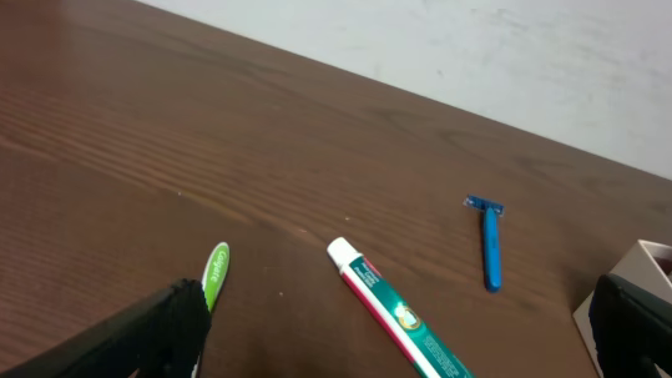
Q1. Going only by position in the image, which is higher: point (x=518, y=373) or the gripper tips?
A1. The gripper tips.

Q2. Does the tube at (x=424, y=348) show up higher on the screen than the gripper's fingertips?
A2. No.

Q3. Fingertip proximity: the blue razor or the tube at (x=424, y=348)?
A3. The tube.

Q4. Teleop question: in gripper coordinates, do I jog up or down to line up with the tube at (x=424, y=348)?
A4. Down.

